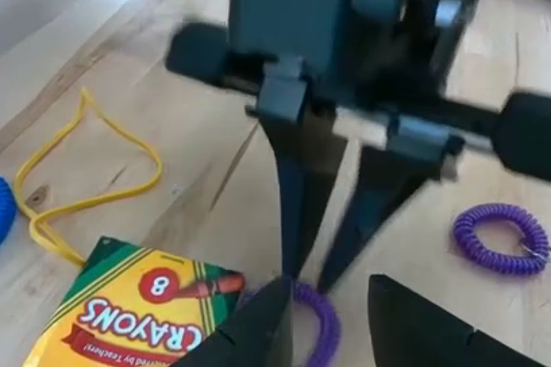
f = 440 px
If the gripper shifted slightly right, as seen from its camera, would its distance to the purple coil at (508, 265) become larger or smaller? smaller
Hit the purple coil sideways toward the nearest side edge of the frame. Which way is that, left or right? right
